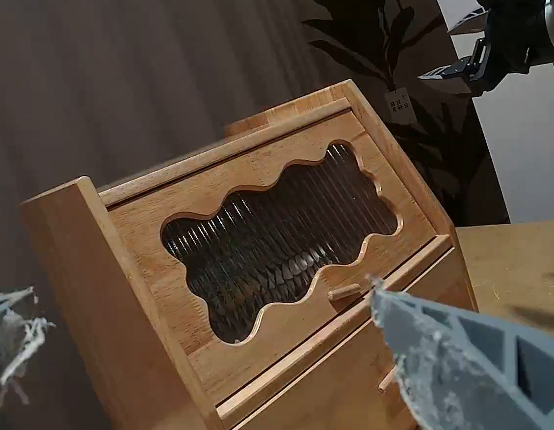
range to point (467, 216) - 5.8 feet
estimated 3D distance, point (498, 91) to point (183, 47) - 3.0 feet
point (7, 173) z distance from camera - 3.6 feet
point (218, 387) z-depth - 1.3 feet
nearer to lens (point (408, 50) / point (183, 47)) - point (183, 47)
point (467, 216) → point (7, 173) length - 5.0 feet
